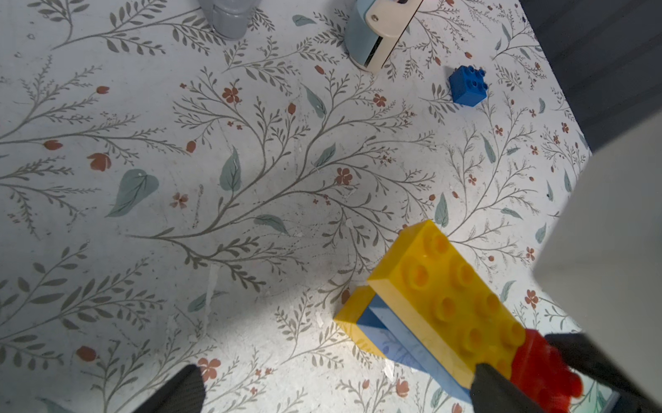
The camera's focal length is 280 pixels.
| z offset the floral mat at (196, 164) from the yellow toy block at (446, 294) | 8.7 cm |
| more distant of point (186, 330) / point (428, 111) | point (428, 111) |
| depth of point (180, 260) | 18.0 cm |
| closer: point (500, 400) or point (55, 303) | point (500, 400) |
| lens-to-point (603, 24) distance | 42.4 cm |
| distance from camera to point (542, 320) | 28.8 cm |
| distance between the yellow toy block at (446, 294) and point (500, 400) | 4.0 cm |
| straight-line distance point (186, 330) to the floral mat at (196, 164) | 10.3 cm |
